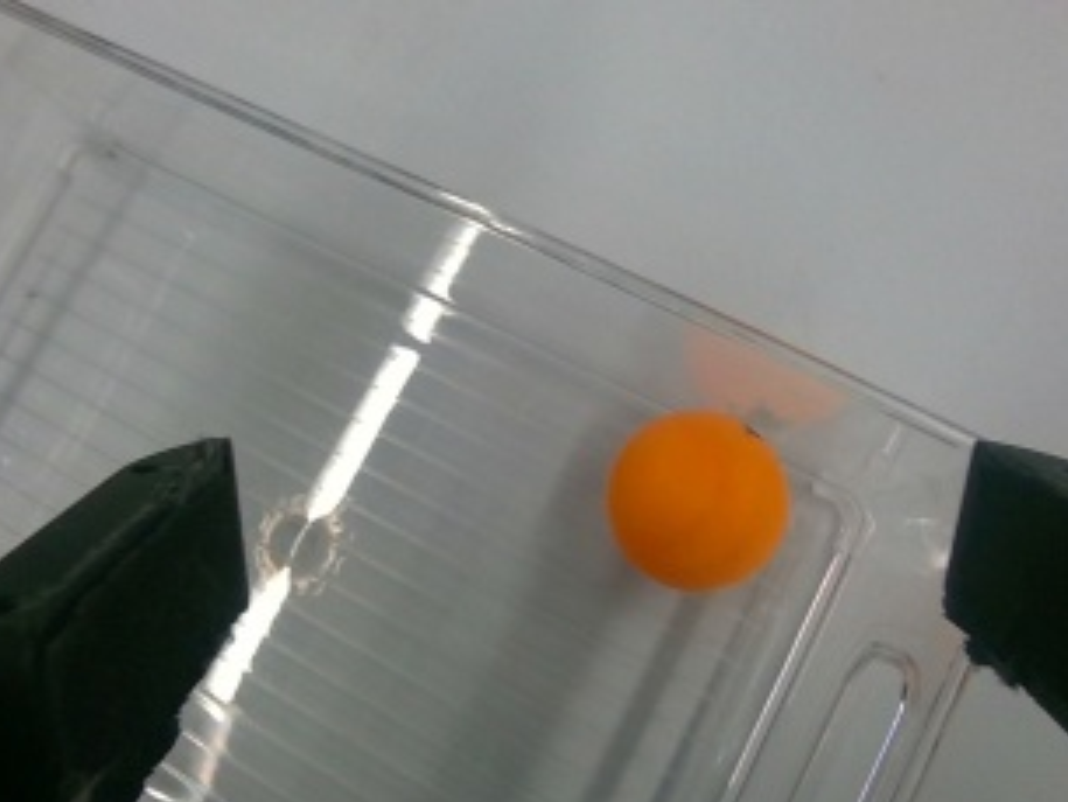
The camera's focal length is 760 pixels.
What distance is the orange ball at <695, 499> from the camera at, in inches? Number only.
6.2
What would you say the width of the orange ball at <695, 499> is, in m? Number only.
0.038
